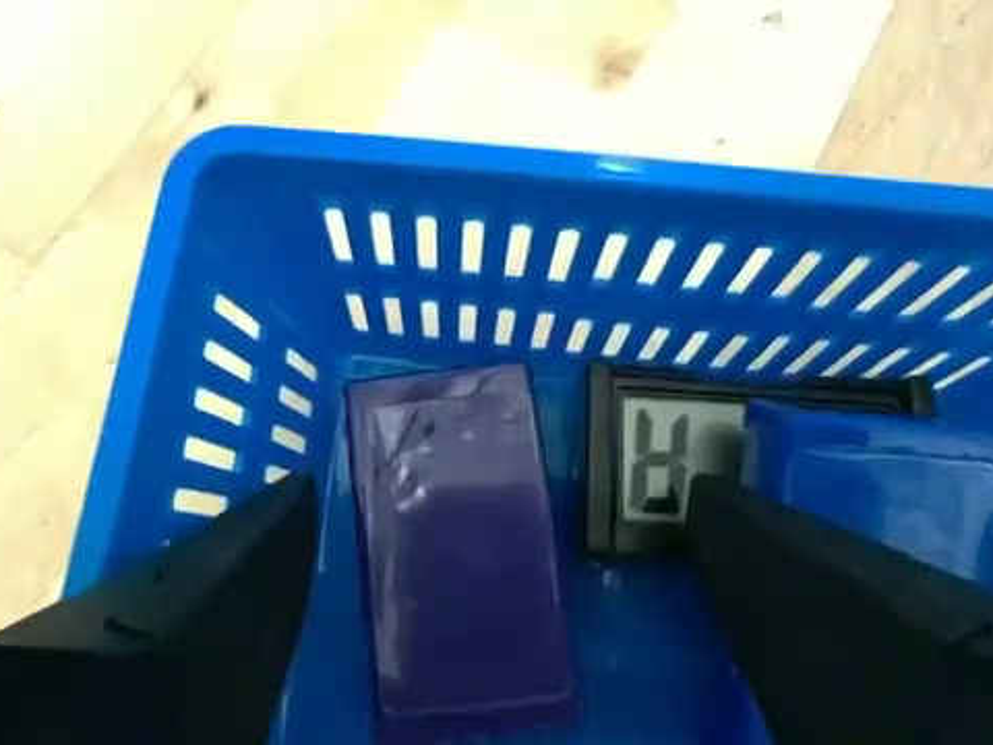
**Question:** How far are the pincers' tips from the blue basket @ 358,257? Use meters.
**Answer:** About 0.048 m

**Question:** How far are the pincers' tips from the glossy blue rectangular block @ 900,477? Use meters.
**Answer:** About 0.060 m

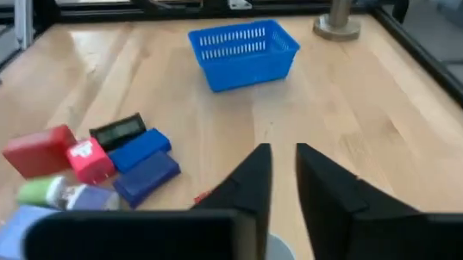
**Question:** How far are the pincers' tips from the red block @ 34,151? Use meters.
**Answer:** About 0.298 m

**Question:** How far are the pincers' tips from the blue block @ 152,142? Use meters.
**Answer:** About 0.258 m

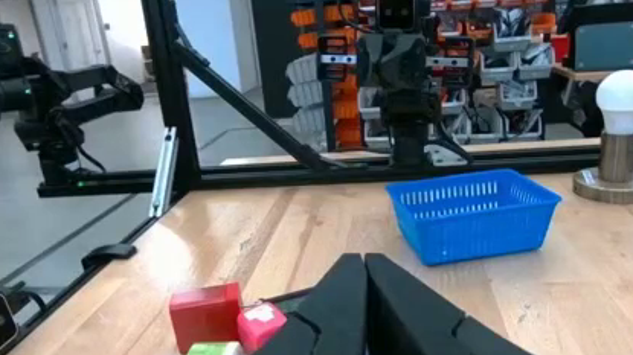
**Question:** How far are the pincers' tips from the red block @ 205,308? Use meters.
**Answer:** About 0.301 m

